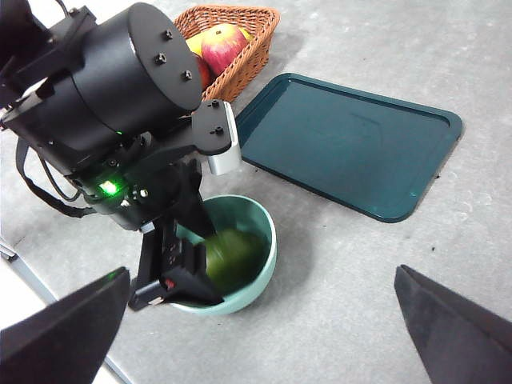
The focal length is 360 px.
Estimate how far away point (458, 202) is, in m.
0.36
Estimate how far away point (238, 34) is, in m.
0.52
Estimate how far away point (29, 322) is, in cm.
8.6
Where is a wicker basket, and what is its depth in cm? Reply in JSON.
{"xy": [260, 20], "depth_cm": 56.4}
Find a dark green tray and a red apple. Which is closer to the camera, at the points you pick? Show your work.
Dark green tray: pixel (369, 151), depth: about 41.9 cm
Red apple: pixel (225, 40), depth: about 51.1 cm
Depths: 41.9 < 51.1
Answer: dark green tray
